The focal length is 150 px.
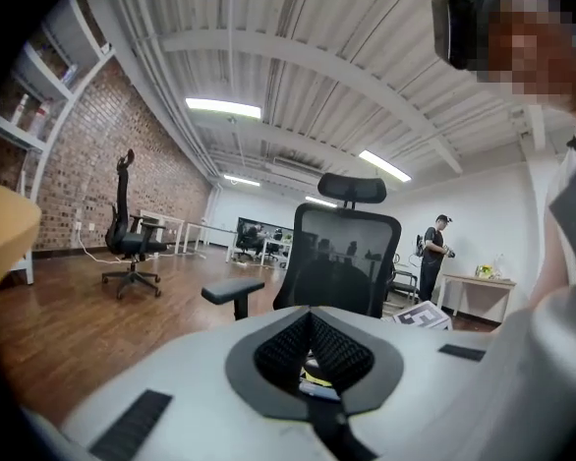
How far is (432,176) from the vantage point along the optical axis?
2.16 m

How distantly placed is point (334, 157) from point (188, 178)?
11.595 ft

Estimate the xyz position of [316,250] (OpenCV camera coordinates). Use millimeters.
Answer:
(127, 87, 642)

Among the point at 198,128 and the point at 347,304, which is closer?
the point at 347,304

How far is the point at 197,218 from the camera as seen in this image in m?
4.36

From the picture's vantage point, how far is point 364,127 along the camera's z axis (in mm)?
1953

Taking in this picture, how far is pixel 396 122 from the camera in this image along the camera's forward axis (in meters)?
1.59

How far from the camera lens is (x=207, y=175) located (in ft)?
13.93

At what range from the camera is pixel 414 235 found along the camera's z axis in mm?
2630

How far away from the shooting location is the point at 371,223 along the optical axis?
0.62 metres

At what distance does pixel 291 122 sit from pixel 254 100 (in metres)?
0.73

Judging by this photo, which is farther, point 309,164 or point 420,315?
point 309,164

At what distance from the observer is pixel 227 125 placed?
2.33m

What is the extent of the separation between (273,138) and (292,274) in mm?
2691

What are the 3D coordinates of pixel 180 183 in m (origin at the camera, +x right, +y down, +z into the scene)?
(-2.562, -1.114, 3.099)

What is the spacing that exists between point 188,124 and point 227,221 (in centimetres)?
284.2

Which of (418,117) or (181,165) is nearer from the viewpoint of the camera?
(418,117)
